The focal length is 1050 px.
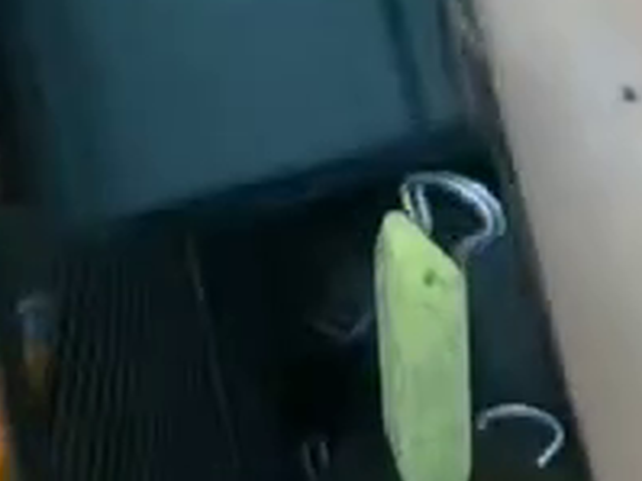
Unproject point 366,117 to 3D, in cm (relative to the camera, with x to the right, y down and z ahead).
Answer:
(0.9, -2.3, 20.1)

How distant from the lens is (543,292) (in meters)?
0.188

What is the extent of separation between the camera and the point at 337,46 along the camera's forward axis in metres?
0.204

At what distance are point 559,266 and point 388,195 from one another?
34mm

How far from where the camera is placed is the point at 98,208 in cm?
21.5

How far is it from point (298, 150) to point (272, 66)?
18mm

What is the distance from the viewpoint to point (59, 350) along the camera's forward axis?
0.430ft

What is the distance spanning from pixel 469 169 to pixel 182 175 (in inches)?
2.35

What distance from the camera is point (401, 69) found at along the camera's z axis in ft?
0.656

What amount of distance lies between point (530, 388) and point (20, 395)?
95 mm

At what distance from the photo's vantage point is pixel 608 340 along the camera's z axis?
0.616ft

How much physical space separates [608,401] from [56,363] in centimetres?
10.3

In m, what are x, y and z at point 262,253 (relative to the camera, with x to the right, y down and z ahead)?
(-0.011, 0.003, 0.193)

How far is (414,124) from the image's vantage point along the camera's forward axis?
197mm

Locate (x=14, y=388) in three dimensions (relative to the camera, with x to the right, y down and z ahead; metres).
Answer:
(-0.035, 0.017, 0.119)

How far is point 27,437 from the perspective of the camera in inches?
4.68

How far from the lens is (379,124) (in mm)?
201
